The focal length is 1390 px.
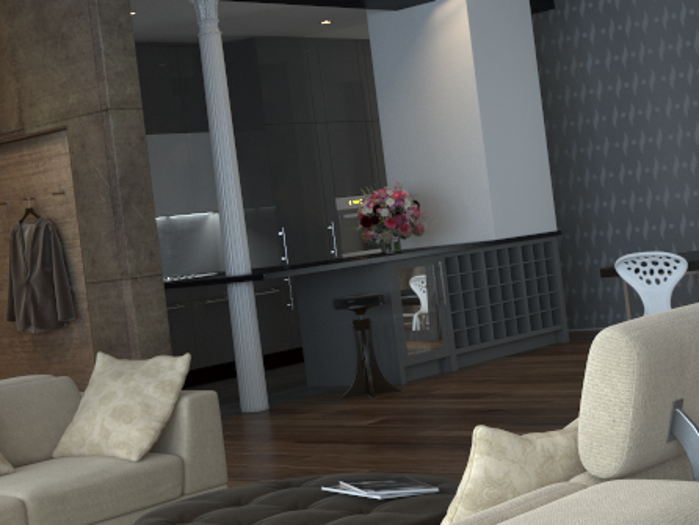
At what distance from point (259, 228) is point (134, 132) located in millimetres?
4504

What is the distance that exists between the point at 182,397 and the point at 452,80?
20.7 ft

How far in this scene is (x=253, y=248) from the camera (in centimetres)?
1274

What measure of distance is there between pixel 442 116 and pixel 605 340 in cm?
901

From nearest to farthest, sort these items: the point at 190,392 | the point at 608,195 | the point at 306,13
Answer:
the point at 190,392 → the point at 306,13 → the point at 608,195

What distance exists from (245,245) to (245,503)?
5217 millimetres

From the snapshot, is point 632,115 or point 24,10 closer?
point 24,10

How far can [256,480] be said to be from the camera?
6.76 meters

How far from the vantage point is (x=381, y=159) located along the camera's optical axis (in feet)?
45.2

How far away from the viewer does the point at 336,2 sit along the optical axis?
1065cm

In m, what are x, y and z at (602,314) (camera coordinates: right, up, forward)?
(2.23, -0.46, 12.65)

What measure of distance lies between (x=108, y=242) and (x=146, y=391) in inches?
115

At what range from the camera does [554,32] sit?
41.6 ft

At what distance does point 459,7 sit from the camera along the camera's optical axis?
1110cm

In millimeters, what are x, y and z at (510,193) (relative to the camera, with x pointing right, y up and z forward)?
(1276, 555, 11329)

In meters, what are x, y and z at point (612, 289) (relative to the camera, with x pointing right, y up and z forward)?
(2.30, -0.23, 12.57)

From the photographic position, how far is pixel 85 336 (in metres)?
8.57

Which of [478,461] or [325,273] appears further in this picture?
[325,273]

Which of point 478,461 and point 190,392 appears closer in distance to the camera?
point 478,461

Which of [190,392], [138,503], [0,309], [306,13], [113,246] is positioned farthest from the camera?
[306,13]

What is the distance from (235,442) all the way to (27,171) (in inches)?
89.1

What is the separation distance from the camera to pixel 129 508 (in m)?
5.10

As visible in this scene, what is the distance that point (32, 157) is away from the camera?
8.74 metres
